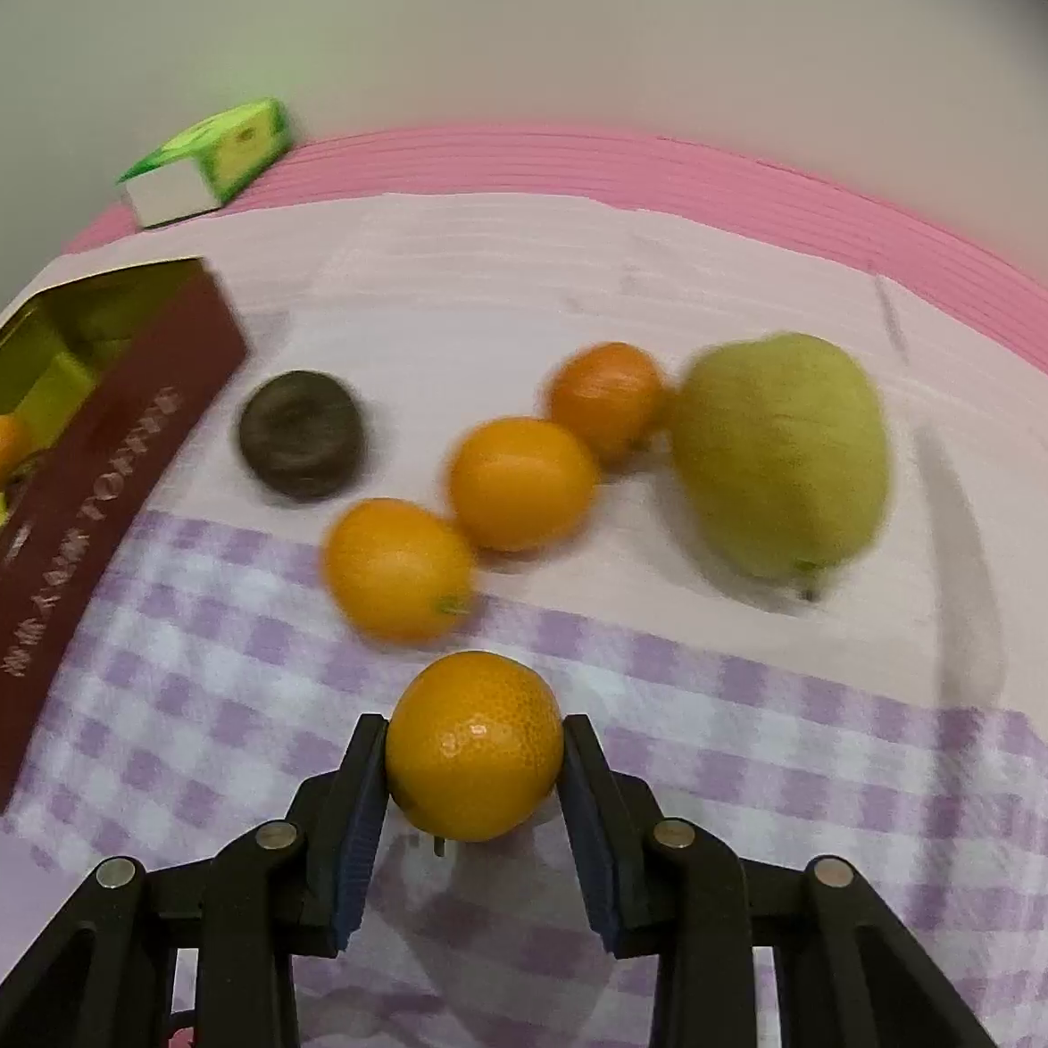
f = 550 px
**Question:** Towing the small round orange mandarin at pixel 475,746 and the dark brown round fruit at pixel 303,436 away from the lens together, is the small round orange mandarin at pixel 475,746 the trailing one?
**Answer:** yes

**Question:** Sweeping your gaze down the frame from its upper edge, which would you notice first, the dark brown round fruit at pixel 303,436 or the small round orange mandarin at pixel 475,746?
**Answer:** the dark brown round fruit

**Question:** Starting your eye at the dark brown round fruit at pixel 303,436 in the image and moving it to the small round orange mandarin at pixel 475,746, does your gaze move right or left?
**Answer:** right

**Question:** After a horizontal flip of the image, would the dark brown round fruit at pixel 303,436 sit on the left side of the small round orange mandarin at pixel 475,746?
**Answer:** no

